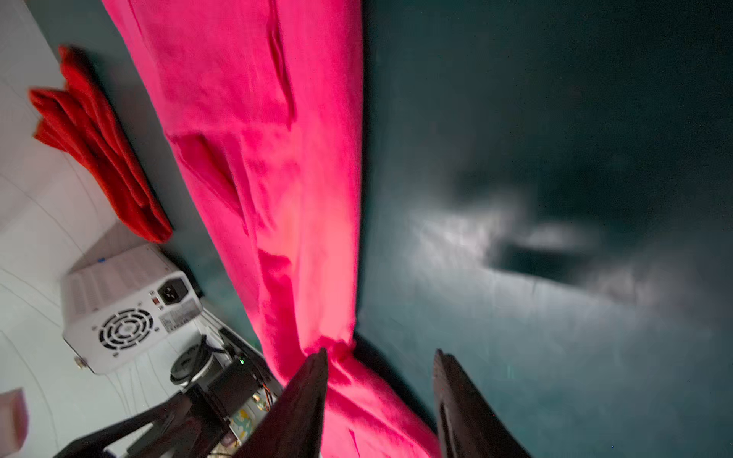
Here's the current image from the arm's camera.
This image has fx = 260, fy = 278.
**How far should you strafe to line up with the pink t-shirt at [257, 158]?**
It's 7.0 cm to the left.

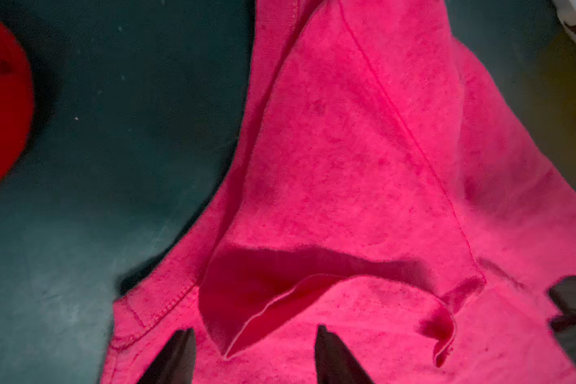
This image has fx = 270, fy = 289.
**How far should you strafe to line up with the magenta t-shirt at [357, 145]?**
It's 5.6 cm to the right.

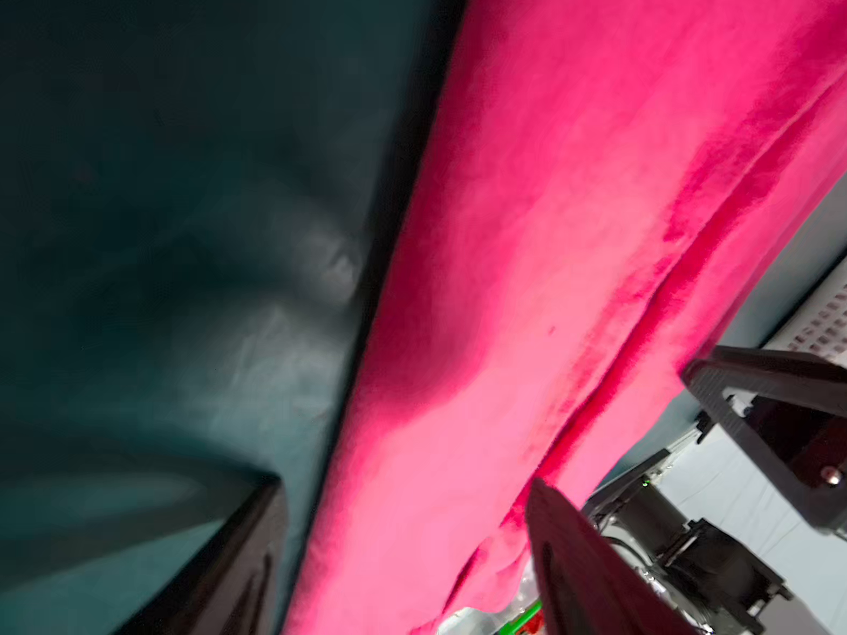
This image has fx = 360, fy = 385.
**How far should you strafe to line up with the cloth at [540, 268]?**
It's 3.4 cm to the right.

